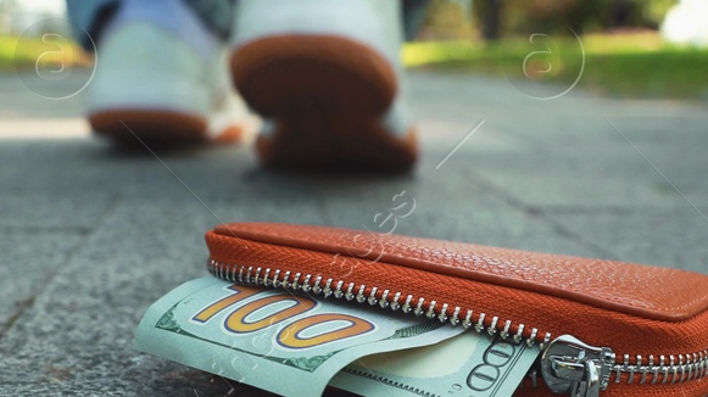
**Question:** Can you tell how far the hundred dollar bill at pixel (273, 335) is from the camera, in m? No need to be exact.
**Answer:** About 0.27 m

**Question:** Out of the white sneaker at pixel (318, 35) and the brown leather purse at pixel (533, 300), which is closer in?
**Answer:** The brown leather purse

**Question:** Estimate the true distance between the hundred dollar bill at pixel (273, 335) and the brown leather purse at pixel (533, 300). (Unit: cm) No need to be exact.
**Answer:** About 5 cm

